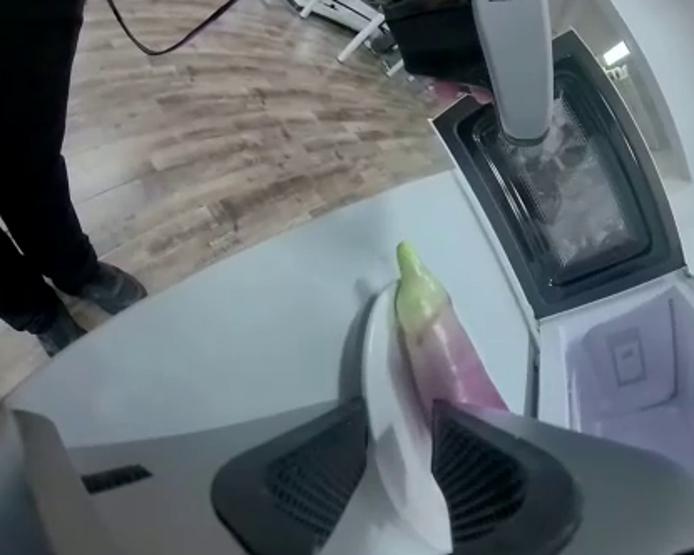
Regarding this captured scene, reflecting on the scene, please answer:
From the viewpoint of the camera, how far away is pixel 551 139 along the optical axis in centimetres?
24.4

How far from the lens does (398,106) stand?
2.78 meters

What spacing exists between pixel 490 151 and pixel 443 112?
0.297ft

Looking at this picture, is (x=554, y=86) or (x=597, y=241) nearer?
(x=554, y=86)

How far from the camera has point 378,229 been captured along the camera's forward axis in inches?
6.98

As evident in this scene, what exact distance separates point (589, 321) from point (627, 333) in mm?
88

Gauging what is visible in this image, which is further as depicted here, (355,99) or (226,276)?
(355,99)

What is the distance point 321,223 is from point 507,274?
0.32 meters

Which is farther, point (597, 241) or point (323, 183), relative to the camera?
point (323, 183)

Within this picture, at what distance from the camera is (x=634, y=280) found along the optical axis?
0.676ft

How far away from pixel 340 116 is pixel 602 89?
1.94 m

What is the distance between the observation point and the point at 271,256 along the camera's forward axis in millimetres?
118

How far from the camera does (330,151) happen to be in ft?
5.06

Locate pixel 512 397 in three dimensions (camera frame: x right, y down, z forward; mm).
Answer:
(174, 132, 220)

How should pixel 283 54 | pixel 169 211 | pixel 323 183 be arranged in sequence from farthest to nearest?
pixel 283 54 > pixel 323 183 > pixel 169 211

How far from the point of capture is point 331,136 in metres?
1.62

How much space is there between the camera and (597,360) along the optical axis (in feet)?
0.93

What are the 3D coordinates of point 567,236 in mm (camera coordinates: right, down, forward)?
(305, -60, 269)

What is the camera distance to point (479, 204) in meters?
0.33

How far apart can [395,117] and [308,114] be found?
4.710 ft

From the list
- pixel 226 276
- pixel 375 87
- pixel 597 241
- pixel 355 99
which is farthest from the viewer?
pixel 375 87

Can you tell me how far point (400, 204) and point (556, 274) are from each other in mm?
277

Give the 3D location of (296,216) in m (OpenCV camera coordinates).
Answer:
(-0.238, -0.284, 1.186)
